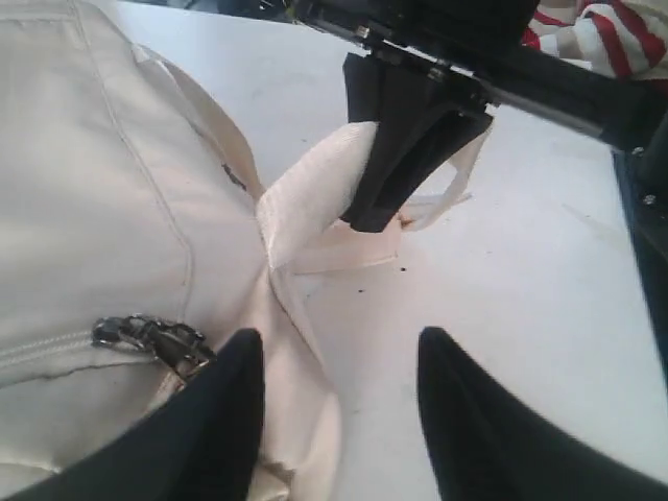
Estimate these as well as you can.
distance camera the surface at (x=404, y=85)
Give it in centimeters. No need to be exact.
19 cm.
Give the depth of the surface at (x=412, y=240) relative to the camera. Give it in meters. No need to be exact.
0.45 m.
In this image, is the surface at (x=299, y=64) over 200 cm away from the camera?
Nope.
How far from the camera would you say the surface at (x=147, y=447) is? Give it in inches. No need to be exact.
3 in.
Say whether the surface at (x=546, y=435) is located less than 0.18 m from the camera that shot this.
Yep.
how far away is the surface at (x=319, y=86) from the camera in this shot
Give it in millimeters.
642 mm.
